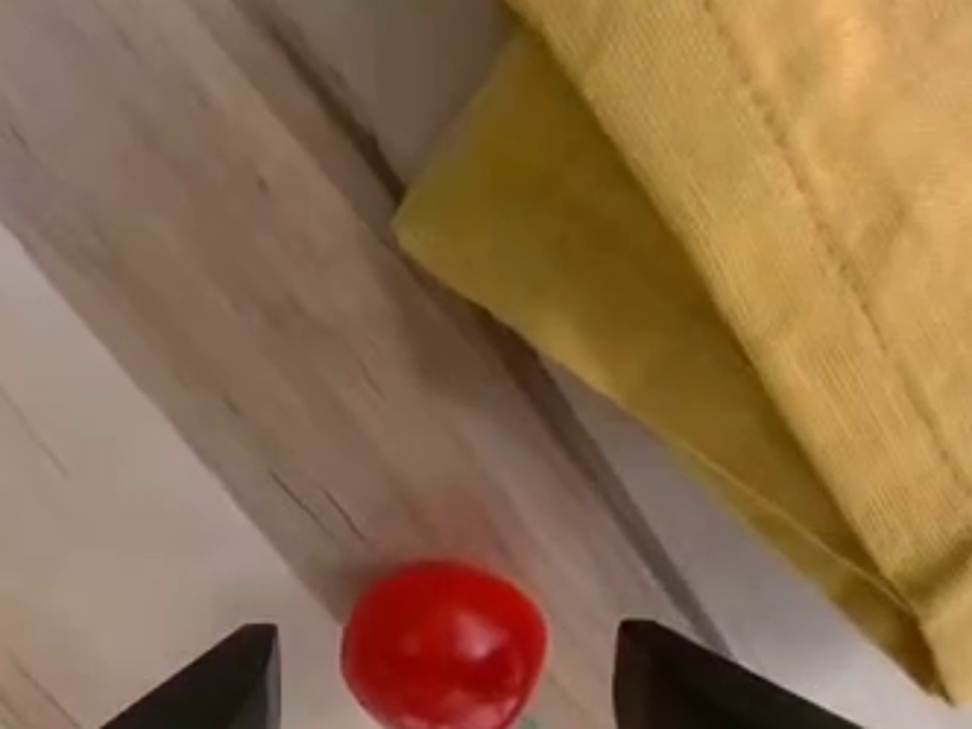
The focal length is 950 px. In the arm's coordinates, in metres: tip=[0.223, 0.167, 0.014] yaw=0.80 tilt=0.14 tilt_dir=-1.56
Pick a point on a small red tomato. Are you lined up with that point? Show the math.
Small red tomato: pixel (446, 630)
Where the gripper would land: (462, 620)
Gap right in the image ≈ -0.002 m
Gap up in the image ≈ -0.001 m
Image right, in the arm's axes = (cos(yaw), sin(yaw)) = (cos(0.80), sin(0.80)) = (0.697, 0.717)
Image up, in the arm's axes = (-sin(yaw), cos(yaw)) = (-0.717, 0.697)
Move = gap right × image right + gap up × image up = -0.002 × (0.697, 0.717) + (-0.001) × (-0.717, 0.697) = (-0.001, -0.002) m
Target = tip + move = (0.223, 0.167) + (-0.001, -0.002) = (0.222, 0.165) m
Distance to move = √((-0.001)² + (-0.002)²) = 0.002 m
Lined up (within 0.02 m)? 0.002 < 0.02, so yes
